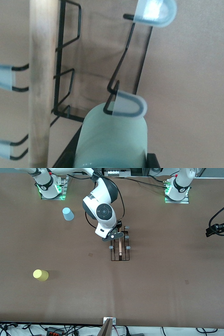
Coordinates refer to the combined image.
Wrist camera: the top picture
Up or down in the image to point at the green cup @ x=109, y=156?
Up
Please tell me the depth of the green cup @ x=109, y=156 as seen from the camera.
12.7 cm
